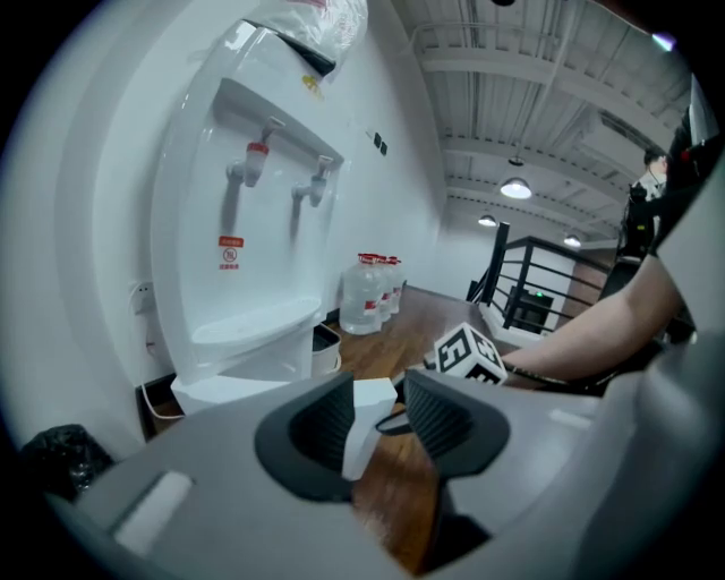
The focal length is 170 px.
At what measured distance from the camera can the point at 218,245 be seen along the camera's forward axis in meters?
0.16

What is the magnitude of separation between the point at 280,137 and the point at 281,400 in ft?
1.00

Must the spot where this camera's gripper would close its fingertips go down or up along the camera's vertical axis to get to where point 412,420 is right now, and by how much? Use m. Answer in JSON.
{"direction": "down", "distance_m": 0.032}

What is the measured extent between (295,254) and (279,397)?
25.6cm

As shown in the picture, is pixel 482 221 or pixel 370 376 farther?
pixel 482 221

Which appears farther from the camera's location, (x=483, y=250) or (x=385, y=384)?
(x=483, y=250)

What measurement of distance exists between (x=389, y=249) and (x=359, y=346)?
1040mm

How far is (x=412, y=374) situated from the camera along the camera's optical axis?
0.321ft

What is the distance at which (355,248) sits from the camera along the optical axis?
1.14 m

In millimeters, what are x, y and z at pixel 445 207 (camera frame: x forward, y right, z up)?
(3966, 2034, 2067)

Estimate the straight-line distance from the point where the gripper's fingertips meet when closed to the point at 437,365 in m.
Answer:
0.13

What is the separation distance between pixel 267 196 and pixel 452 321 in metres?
1.76

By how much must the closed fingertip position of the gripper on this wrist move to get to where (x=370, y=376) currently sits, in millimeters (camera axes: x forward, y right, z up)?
(600, 8, -347)

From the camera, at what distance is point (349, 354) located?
83.5 cm

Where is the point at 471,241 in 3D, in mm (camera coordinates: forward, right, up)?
(3851, 2643, 1153)

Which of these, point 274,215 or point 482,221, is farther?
point 482,221

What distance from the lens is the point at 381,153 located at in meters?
1.05

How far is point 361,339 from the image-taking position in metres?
1.00

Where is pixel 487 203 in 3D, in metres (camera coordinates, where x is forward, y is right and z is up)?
(3.614, 3.114, 2.180)

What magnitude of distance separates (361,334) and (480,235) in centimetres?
429.2

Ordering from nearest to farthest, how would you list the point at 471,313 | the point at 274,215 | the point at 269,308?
1. the point at 274,215
2. the point at 269,308
3. the point at 471,313

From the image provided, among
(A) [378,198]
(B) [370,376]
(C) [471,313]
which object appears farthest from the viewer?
(C) [471,313]

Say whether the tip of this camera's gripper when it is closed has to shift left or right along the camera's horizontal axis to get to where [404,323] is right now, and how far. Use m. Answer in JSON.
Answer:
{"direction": "right", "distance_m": 0.297}

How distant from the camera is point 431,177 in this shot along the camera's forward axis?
7.485ft

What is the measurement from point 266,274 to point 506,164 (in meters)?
3.95

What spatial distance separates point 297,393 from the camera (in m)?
0.07

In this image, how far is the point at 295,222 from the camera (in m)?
0.26
